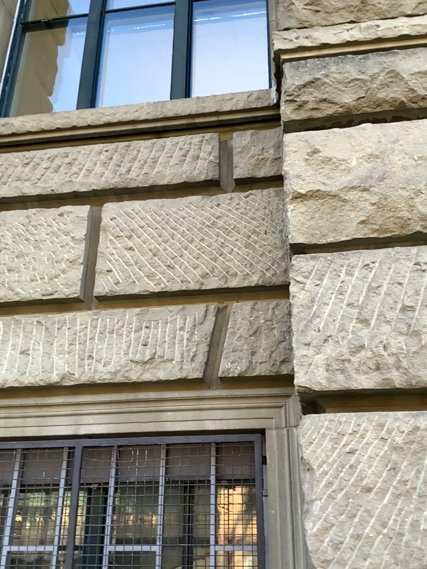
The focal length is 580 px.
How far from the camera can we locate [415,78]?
203 cm

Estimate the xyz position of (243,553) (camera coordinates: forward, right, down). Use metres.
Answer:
(2.21, 0.11, 1.02)

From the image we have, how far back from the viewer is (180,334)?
87.3 inches

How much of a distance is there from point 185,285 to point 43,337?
59cm

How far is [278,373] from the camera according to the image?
6.84ft

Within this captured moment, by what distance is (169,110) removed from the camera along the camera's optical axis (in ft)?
8.72

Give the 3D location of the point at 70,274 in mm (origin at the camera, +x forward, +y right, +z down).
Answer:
(2402, -587, -40)

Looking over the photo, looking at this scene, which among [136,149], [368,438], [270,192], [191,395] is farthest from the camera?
[136,149]

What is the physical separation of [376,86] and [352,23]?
1.35 ft

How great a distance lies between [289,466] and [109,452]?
71 centimetres

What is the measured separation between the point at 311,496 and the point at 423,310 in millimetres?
613

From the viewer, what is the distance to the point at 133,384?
219 cm

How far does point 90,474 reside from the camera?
7.34 feet

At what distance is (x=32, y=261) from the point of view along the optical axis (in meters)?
2.46

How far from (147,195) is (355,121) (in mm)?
921

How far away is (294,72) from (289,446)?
1375 millimetres

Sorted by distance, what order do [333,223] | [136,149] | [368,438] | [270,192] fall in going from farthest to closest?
[136,149]
[270,192]
[333,223]
[368,438]

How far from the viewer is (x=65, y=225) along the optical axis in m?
2.51

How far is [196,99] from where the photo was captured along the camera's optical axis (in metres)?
2.67

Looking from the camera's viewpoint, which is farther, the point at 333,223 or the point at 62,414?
the point at 62,414

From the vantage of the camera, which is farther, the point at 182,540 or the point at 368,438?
the point at 182,540

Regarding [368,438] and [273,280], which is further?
[273,280]

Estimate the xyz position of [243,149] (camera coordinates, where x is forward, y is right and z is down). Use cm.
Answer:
(251, 13, -59)
